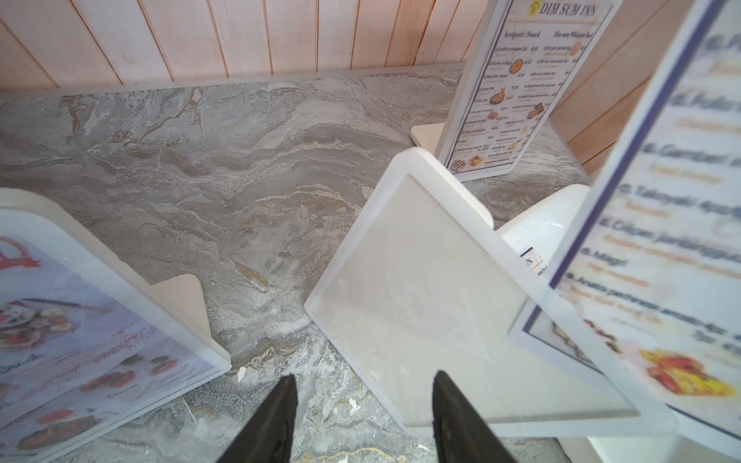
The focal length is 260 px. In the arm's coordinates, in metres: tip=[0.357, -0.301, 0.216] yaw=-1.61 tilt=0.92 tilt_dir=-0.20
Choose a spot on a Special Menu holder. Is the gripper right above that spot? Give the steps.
Special Menu holder: at (106, 343)
Where the gripper would land: (324, 371)
Gap right in the picture ≈ -0.131 m
Gap up in the picture ≈ 0.016 m
Picture right, in the arm's axes = (cos(yaw), sin(yaw)) = (cos(-1.61), sin(-1.61)) = (-0.039, -0.999)
Picture up, in the arm's axes = (-sin(yaw), cos(yaw)) = (0.999, -0.039)
Move = gap right * picture right + gap up * picture up = -0.131 * (-0.039, -0.999) + 0.016 * (0.999, -0.039) = (0.021, 0.130) m
Target = tip + move = (0.357, -0.301) + (0.021, 0.130) = (0.378, -0.171) m
Length of the move = sqrt(0.021^2 + 0.130^2) = 0.132 m
Lined up (within 0.02 m)? 0.132 >= 0.02, so no
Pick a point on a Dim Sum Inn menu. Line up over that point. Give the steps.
Dim Sum Inn menu: at (546, 36)
Where the gripper would land: (324, 371)
Gap right in the picture ≈ 0.194 m
Gap up in the picture ≈ 0.290 m
Picture right, in the arm's axes = (cos(yaw), sin(yaw)) = (cos(-1.61), sin(-1.61)) = (-0.039, -0.999)
Picture up, in the arm's axes = (-sin(yaw), cos(yaw)) = (0.999, -0.039)
Move = gap right * picture right + gap up * picture up = 0.194 * (-0.039, -0.999) + 0.290 * (0.999, -0.039) = (0.282, -0.205) m
Target = tip + move = (0.357, -0.301) + (0.282, -0.205) = (0.639, -0.506) m
Length of the move = sqrt(0.282^2 + (-0.205)^2) = 0.349 m
Lined up to begin with (within 0.02 m)? 0.349 >= 0.02, so no
